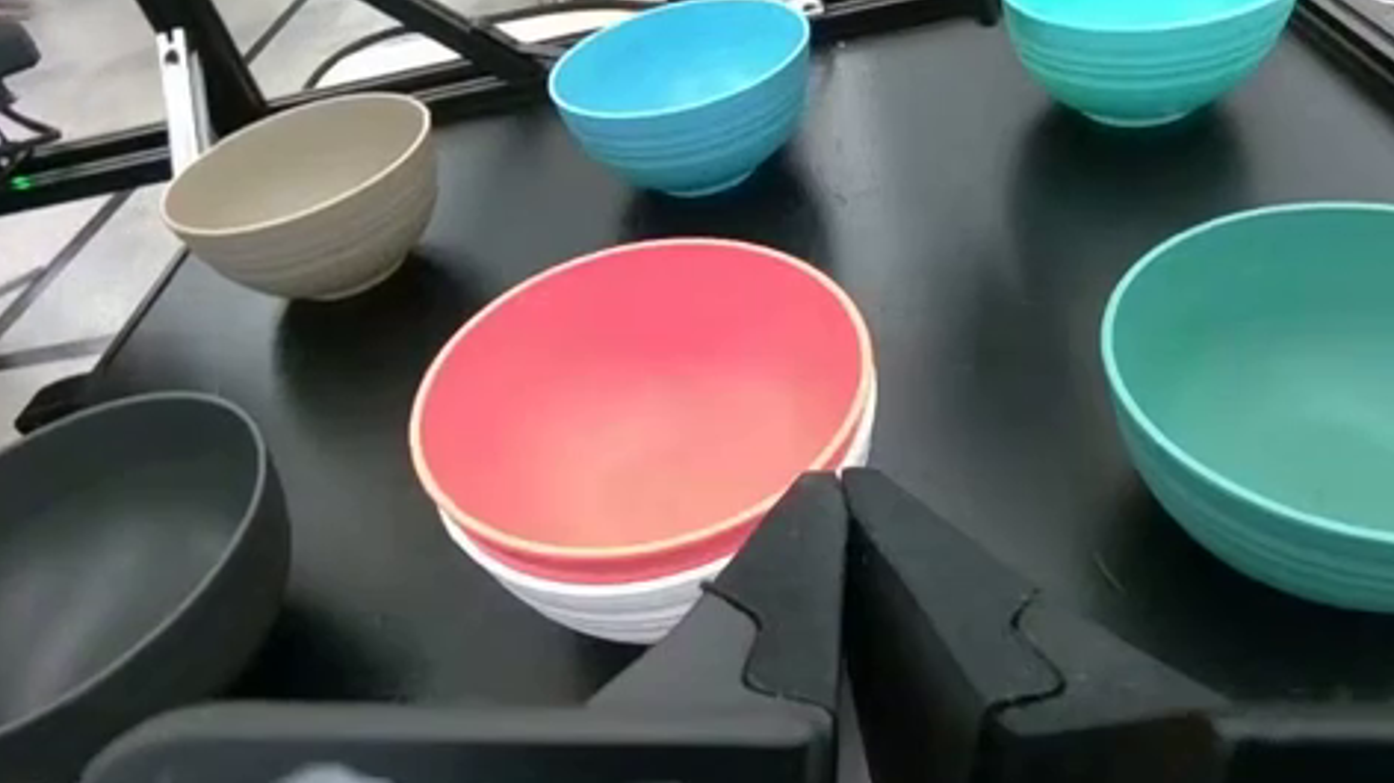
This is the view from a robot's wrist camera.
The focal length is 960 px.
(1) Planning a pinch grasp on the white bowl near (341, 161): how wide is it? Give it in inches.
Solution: 6.0 inches.
